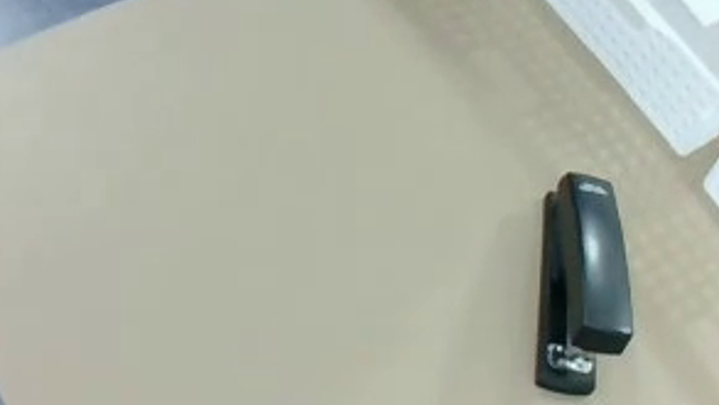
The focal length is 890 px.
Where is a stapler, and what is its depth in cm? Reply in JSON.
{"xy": [585, 285], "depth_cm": 42.6}
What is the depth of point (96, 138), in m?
0.489
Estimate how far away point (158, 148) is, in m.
0.491
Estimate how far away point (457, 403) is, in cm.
44.8
